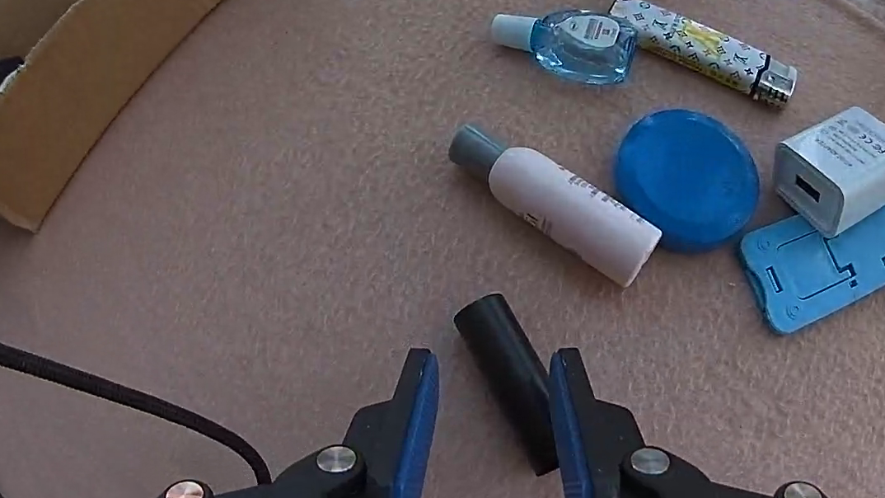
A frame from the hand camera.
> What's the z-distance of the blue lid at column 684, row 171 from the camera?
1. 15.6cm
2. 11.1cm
1
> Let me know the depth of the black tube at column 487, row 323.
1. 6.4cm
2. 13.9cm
2
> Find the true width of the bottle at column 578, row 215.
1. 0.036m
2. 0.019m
2
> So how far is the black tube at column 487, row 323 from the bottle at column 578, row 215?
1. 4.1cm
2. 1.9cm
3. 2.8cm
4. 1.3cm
1
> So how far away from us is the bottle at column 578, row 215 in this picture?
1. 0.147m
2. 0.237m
1
